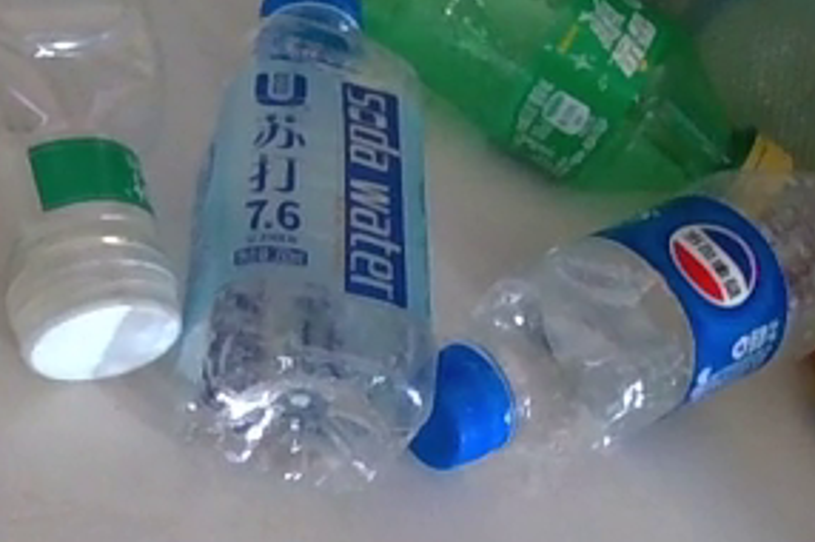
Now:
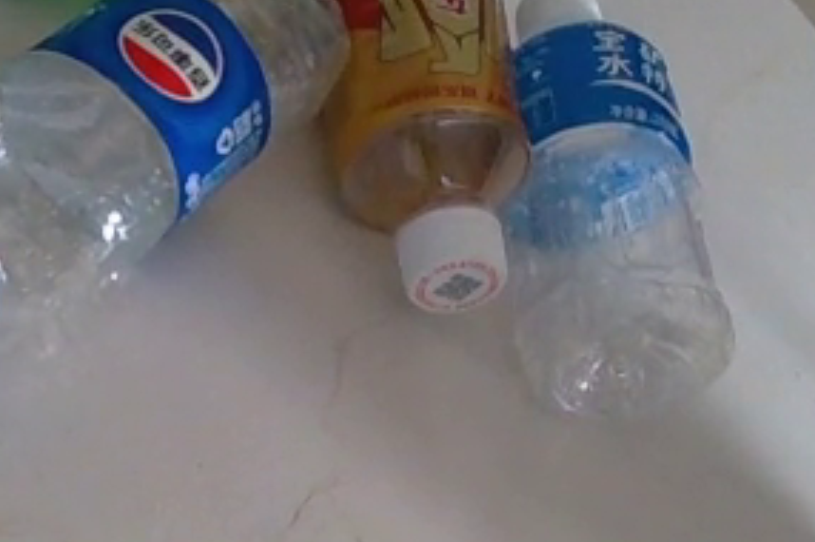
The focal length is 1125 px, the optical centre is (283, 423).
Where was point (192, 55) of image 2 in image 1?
[730, 267]
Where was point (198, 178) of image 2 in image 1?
[709, 372]
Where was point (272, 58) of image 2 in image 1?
[798, 284]
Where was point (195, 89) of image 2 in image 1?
[727, 296]
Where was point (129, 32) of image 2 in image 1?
[680, 238]
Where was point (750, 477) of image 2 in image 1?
out of view
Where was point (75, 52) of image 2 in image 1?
[631, 245]
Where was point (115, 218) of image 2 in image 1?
[637, 386]
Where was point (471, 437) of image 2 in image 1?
out of view
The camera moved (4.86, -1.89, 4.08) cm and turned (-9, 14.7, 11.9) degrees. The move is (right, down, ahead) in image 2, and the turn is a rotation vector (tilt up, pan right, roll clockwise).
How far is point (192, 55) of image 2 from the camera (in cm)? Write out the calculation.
In image 1: (730, 267)
Lens distortion: small
With the camera's turn undone = (730, 267) rotated by (9, -14.7, -11.9) degrees = (375, 38)
Disparity in x = 375 − 192 = 183 px
Pixels from centre = 375 − 283 = 92 px
Depth = (focal length × move right − pixels from centre × move ahead) ÷ disparity = (1125 × 4.86 − 92 × 4.08) ÷ 183 = (5467.5 − 375.36) ÷ 183 = 5092.14 ÷ 183 = 27.8 cm
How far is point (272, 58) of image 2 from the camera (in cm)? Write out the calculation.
In image 1: (798, 284)
Lens distortion: small
With the camera's turn undone = (798, 284) rotated by (9, -14.7, -11.9) degrees = (438, 46)
Disparity in x = 438 − 272 = 166 px
Pixels from centre = 438 − 283 = 155 px
Depth = (focal length × move right − pixels from centre × move ahead) ÷ disparity = (1125 × 4.86 − 155 × 4.08) ÷ 166 = (5467.5 − 632.4) ÷ 166 = 4835.1 ÷ 166 = 29.1 cm
